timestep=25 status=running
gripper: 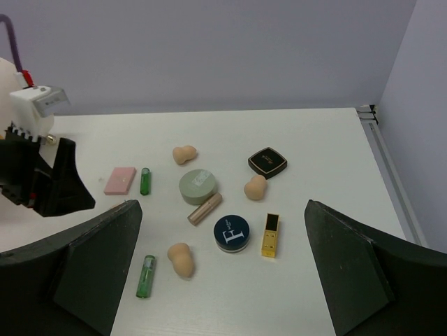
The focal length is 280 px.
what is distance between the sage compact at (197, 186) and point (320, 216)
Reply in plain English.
A string stretched from the sage compact at (197, 186) to point (320, 216) would measure 442 mm.
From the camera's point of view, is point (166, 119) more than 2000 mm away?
No
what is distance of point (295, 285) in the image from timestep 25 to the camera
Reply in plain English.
From where the picture was taken, point (295, 285) in the image from timestep 25 is about 430 mm away.
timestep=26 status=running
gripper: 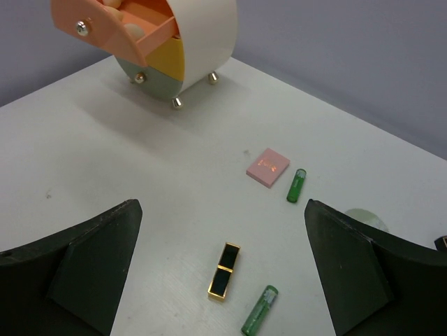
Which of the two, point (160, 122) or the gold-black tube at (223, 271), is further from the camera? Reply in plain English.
Between the gold-black tube at (223, 271) and point (160, 122), the one that lies farther from the camera is point (160, 122).
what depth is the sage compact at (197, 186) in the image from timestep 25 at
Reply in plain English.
The picture puts the sage compact at (197, 186) in the image from timestep 25 at a depth of 555 mm.
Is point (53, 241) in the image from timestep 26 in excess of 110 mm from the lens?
No
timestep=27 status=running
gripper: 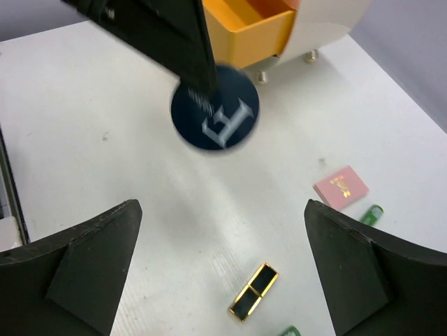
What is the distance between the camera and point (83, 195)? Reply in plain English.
The depth of point (83, 195) is 393 mm.
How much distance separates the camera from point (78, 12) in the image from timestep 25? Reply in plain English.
The distance from the camera to point (78, 12) in the image from timestep 25 is 639 mm.
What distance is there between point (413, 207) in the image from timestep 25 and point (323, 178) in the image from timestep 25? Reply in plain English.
The segment joining point (413, 207) in the image from timestep 25 and point (323, 178) in the image from timestep 25 has a length of 187 mm.
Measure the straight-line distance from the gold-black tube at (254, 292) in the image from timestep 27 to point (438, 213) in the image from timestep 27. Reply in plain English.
The distance from the gold-black tube at (254, 292) in the image from timestep 27 to point (438, 213) in the image from timestep 27 is 327 mm.
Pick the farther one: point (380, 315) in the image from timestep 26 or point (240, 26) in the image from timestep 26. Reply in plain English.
Between point (380, 315) in the image from timestep 26 and point (240, 26) in the image from timestep 26, the greater distance from the camera belongs to point (240, 26) in the image from timestep 26.
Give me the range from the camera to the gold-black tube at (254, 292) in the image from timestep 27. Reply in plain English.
The gold-black tube at (254, 292) in the image from timestep 27 sits 338 mm from the camera.
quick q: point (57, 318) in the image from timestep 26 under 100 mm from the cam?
Yes
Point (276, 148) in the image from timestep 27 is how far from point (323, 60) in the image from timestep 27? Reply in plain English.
Point (323, 60) in the image from timestep 27 and point (276, 148) in the image from timestep 27 sit about 245 mm from each other.
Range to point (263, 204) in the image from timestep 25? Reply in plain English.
By my estimate, point (263, 204) in the image from timestep 25 is 541 mm from the camera.
